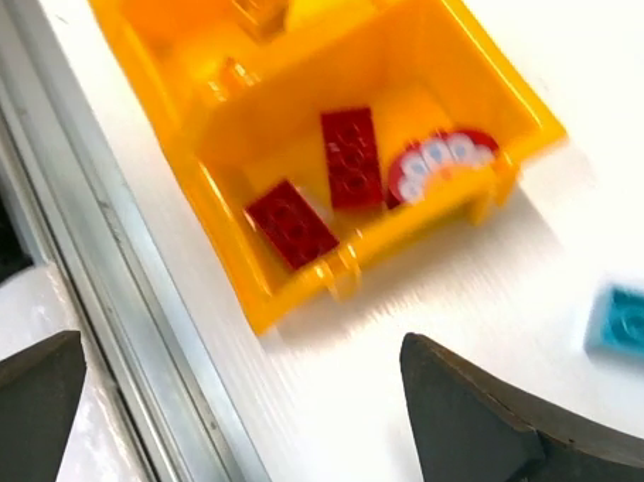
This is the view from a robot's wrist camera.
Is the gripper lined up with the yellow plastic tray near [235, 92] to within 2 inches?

Yes

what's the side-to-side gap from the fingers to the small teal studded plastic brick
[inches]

7.7 right

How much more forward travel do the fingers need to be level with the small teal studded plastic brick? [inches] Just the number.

3.2

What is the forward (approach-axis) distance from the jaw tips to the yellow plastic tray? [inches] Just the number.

7.2

